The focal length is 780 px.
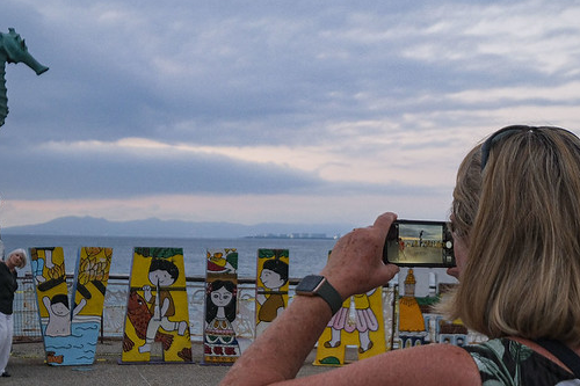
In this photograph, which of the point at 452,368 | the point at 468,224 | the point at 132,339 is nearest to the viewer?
the point at 452,368

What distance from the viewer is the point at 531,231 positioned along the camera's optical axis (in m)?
1.42

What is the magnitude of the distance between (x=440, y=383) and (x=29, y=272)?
13580mm

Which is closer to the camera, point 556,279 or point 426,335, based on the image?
point 556,279

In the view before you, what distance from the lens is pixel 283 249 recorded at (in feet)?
40.3

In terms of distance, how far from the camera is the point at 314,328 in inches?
58.9

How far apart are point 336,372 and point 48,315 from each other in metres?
10.4

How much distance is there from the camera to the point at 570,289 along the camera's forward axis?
1382 millimetres

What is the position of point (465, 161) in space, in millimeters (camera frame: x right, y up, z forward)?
(368, 65, 1650)

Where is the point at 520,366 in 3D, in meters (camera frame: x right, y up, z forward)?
(0.39, -0.29, 1.32)

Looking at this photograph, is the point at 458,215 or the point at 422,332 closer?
the point at 458,215

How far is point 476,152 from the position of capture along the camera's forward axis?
164 centimetres

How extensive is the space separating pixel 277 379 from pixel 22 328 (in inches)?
516

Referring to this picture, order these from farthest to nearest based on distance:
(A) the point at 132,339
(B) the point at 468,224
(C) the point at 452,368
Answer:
(A) the point at 132,339 > (B) the point at 468,224 > (C) the point at 452,368

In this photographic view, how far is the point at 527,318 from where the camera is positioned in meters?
1.36

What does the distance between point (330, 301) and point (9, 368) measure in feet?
33.0

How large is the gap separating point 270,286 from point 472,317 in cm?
1058

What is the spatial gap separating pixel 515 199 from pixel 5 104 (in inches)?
439

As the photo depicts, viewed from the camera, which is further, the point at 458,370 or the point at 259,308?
the point at 259,308

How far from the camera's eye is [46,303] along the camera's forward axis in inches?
434

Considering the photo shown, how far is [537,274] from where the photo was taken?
1.40 m

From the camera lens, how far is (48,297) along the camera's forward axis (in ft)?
36.3

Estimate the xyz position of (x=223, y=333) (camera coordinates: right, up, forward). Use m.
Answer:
(-0.99, -2.09, 11.51)
